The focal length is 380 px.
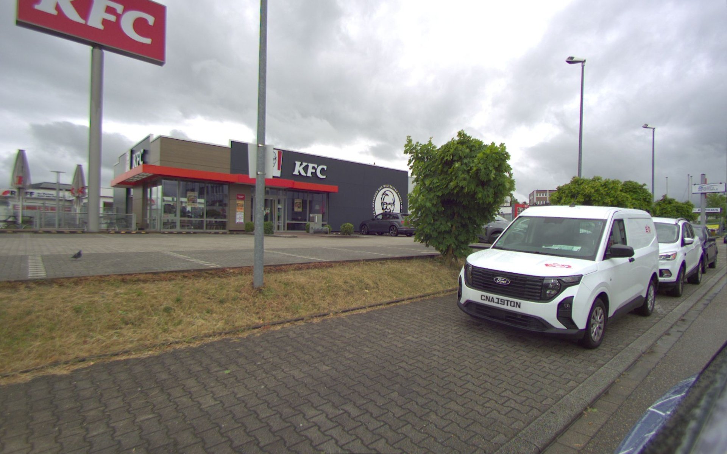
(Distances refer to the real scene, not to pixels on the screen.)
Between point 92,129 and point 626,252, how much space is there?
2179 cm

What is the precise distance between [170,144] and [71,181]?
9.08 metres

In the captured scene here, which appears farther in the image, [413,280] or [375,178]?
[375,178]

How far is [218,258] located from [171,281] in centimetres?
265

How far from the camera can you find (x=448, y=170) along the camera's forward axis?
26.5 ft

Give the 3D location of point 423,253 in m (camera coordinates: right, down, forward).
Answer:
(1.85, 0.86, 10.73)

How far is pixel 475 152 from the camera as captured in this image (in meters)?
8.08

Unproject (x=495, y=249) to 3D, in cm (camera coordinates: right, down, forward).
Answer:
(202, 38, 555)

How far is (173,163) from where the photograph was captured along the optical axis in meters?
21.5

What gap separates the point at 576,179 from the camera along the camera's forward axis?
13516 mm

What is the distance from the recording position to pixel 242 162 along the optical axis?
24.2m

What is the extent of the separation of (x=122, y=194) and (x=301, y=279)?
28245 millimetres

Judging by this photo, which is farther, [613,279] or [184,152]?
[184,152]

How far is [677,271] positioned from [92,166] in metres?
22.5

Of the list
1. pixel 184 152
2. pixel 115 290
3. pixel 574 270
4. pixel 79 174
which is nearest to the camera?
pixel 574 270

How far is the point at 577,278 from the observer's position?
4.47 meters

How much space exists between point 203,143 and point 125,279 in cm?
1939

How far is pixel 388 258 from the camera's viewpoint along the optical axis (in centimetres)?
848

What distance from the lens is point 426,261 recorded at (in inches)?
353

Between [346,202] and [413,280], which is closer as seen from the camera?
[413,280]

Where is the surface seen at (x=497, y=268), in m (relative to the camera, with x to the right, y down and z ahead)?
(1.79, 0.57, 4.86)

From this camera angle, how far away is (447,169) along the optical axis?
834 centimetres

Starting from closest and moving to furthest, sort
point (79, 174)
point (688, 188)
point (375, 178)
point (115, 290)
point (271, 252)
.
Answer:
1. point (115, 290)
2. point (271, 252)
3. point (79, 174)
4. point (375, 178)
5. point (688, 188)
